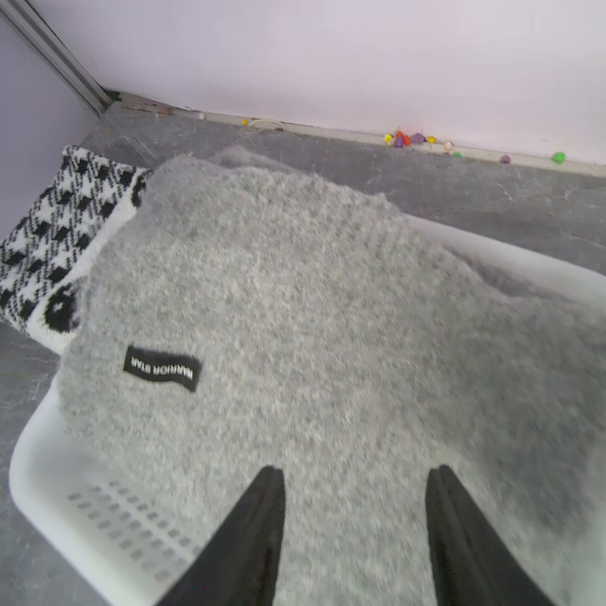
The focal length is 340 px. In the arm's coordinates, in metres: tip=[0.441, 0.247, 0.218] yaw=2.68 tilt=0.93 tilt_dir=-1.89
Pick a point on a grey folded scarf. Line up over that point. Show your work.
Grey folded scarf: pixel (310, 324)
Going straight down, the gripper lands at: (388, 487)
Offset right in the picture ~ -0.040 m
Offset up in the picture ~ 0.077 m
Picture right, in the arm's axes = (cos(yaw), sin(yaw)) = (cos(2.68), sin(2.68)) = (-0.895, 0.445)
Picture up, in the arm's axes = (-sin(yaw), cos(yaw)) = (-0.445, -0.895)
Move = offset right * picture right + offset up * picture up = -0.040 * (-0.895, 0.445) + 0.077 * (-0.445, -0.895) = (0.002, -0.087) m
New position = tip + move = (0.441, 0.247) + (0.002, -0.087) = (0.443, 0.160) m
Length of the move = sqrt(0.002**2 + (-0.087)**2) = 0.087 m
Already lined up (within 0.02 m)? 0.087 >= 0.02, so no
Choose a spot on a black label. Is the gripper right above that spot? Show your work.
Black label: pixel (161, 367)
Going straight down, the gripper lands at: (388, 487)
Offset right in the picture ~ -0.136 m
Offset up in the picture ~ 0.060 m
Picture right, in the arm's axes = (cos(yaw), sin(yaw)) = (cos(2.68), sin(2.68)) = (-0.895, 0.445)
Picture up, in the arm's axes = (-sin(yaw), cos(yaw)) = (-0.445, -0.895)
Move = offset right * picture right + offset up * picture up = -0.136 * (-0.895, 0.445) + 0.060 * (-0.445, -0.895) = (0.095, -0.114) m
New position = tip + move = (0.441, 0.247) + (0.095, -0.114) = (0.536, 0.133) m
Length of the move = sqrt(0.095**2 + (-0.114)**2) = 0.148 m
Lined up (within 0.02 m)? 0.148 >= 0.02, so no
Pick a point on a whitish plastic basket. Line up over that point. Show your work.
Whitish plastic basket: pixel (37, 483)
Going straight down, the gripper lands at: (388, 487)
Offset right in the picture ~ -0.221 m
Offset up in the picture ~ -0.002 m
Picture right, in the arm's axes = (cos(yaw), sin(yaw)) = (cos(2.68), sin(2.68)) = (-0.895, 0.445)
Picture up, in the arm's axes = (-sin(yaw), cos(yaw)) = (-0.445, -0.895)
Move = offset right * picture right + offset up * picture up = -0.221 * (-0.895, 0.445) + (-0.002) * (-0.445, -0.895) = (0.199, -0.097) m
New position = tip + move = (0.441, 0.247) + (0.199, -0.097) = (0.640, 0.150) m
Length of the move = sqrt(0.199**2 + (-0.097)**2) = 0.221 m
Already lined up (within 0.02 m)? 0.221 >= 0.02, so no
